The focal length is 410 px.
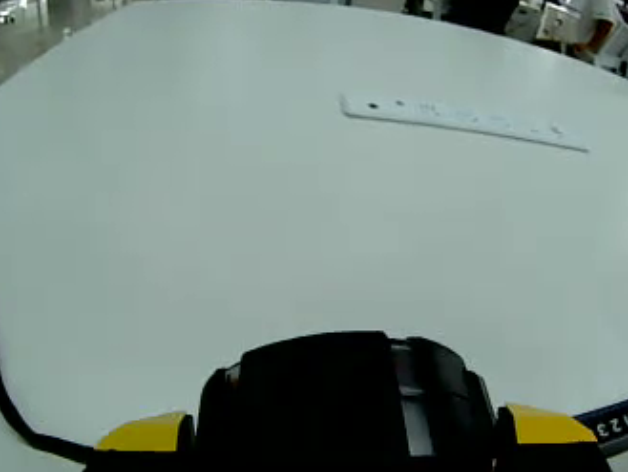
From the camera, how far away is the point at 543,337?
19.6cm

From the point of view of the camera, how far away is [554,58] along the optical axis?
0.769 m

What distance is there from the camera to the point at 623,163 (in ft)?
1.274

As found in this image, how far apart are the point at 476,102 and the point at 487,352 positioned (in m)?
0.351

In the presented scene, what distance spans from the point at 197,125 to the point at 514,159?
0.288 m

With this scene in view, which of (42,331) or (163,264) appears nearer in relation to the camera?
(42,331)

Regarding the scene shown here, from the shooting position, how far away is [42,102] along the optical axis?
34.2 cm

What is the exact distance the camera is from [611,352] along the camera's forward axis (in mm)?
187

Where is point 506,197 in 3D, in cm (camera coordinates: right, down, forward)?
(15.1, -2.9, 29.4)

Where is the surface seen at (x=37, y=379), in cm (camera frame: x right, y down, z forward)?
(-13.2, 6.8, 15.1)

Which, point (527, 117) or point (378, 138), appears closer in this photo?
point (378, 138)

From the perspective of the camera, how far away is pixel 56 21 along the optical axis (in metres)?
3.236

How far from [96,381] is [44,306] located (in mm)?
57

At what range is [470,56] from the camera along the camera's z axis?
0.609 meters

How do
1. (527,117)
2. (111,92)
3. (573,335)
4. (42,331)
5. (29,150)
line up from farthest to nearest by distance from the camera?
(527,117), (111,92), (29,150), (573,335), (42,331)

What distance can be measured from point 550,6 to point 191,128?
3.991 metres

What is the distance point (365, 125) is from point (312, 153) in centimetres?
7.6

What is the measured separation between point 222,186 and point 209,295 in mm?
91

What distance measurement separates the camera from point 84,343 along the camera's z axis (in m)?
0.170

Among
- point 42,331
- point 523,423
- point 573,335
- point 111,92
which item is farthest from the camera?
point 111,92

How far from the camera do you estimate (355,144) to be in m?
0.325

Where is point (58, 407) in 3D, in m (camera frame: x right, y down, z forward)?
(-0.116, 0.077, 0.143)

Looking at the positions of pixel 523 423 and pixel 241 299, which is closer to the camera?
pixel 523 423
